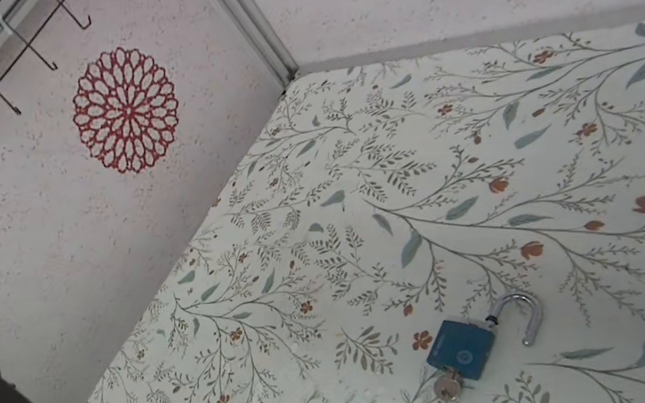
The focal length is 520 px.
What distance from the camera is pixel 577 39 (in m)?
0.573

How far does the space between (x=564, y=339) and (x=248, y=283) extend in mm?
321

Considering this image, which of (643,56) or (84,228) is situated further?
(84,228)

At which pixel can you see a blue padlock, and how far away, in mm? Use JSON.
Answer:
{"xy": [460, 351], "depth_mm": 416}

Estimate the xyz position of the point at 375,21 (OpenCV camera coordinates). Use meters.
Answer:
(0.059, -0.226, 0.753)

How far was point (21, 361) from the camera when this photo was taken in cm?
63.7

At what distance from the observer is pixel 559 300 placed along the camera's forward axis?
0.421 m

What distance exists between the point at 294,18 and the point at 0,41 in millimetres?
435

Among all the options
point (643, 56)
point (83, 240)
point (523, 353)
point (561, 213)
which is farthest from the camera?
point (83, 240)

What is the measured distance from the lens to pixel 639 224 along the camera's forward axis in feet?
1.410

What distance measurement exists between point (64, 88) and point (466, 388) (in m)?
0.588

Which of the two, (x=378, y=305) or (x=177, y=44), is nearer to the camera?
(x=378, y=305)

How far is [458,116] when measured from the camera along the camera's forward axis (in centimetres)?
59.5

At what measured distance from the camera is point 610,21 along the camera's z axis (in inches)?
22.29

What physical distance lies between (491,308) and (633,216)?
0.109 meters

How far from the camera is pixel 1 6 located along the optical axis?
22.44 inches

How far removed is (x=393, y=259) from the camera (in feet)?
1.708

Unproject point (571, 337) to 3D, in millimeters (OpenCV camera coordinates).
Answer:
(159, 88, 400)
